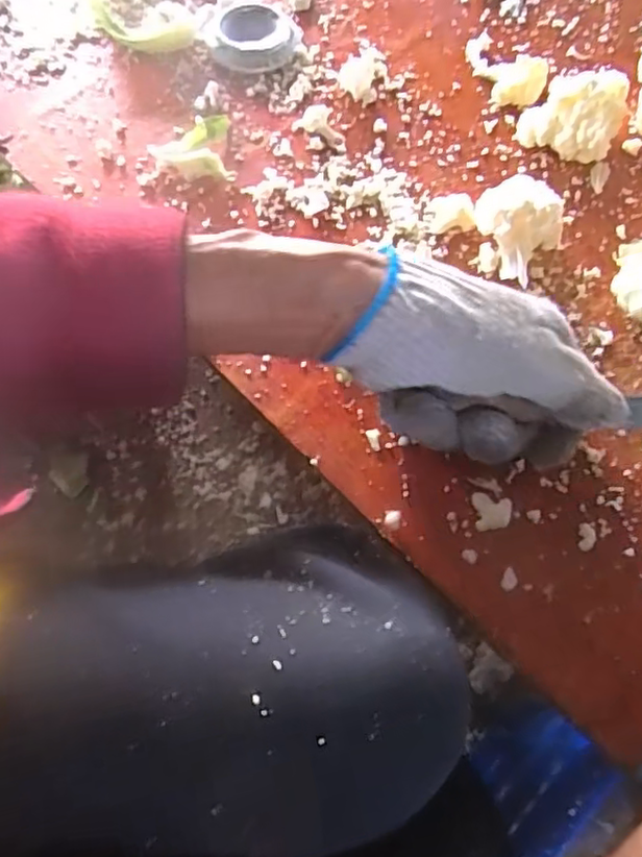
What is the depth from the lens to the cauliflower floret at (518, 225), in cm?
36.9
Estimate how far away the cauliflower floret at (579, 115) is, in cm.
40.2
